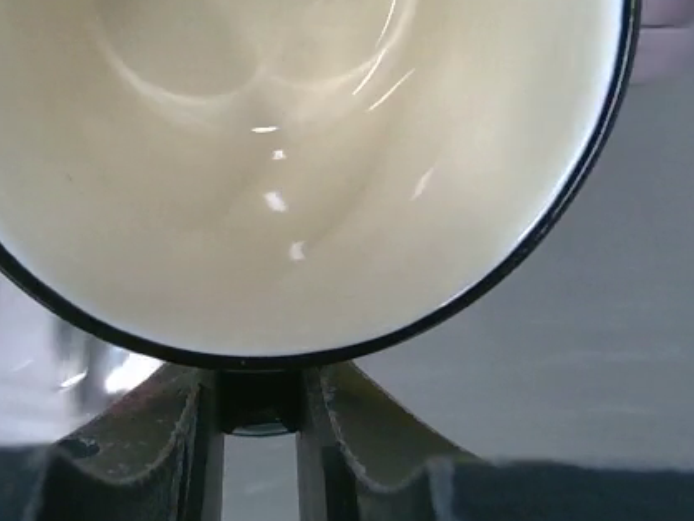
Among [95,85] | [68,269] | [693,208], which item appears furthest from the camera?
[693,208]

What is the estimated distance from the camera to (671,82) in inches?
16.31

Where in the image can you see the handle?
(258,402)

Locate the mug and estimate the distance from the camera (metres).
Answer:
[258, 78], 0.129 metres

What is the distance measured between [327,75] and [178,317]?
0.059 meters

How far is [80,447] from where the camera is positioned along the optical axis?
71mm

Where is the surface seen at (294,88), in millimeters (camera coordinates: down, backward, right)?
(-35, -129, -11)

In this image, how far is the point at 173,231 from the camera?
0.111 meters

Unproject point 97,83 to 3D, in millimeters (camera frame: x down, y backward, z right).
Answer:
(-32, -114, -46)

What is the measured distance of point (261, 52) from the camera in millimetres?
128

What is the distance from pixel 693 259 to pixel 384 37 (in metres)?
0.338

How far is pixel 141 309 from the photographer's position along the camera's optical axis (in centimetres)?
9.7

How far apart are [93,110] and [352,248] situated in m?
0.053

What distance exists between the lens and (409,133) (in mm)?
121

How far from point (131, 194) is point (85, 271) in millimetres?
20

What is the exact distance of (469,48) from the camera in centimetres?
11.6

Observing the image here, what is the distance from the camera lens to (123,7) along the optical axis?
0.117 metres

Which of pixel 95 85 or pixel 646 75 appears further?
pixel 646 75

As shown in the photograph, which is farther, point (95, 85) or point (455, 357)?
point (455, 357)
